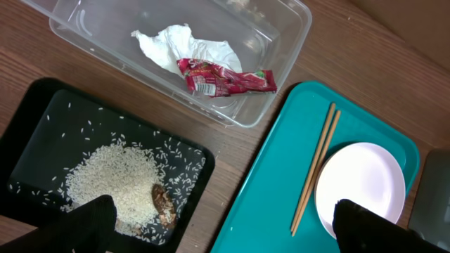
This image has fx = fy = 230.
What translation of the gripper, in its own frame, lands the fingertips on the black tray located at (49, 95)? left 25.6 cm; down 3.2 cm; forward 24.4 cm
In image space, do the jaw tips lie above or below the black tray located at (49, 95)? below
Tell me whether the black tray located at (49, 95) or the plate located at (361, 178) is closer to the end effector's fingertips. black tray
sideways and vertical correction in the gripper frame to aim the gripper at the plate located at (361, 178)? right 25.5 cm; down 20.3 cm
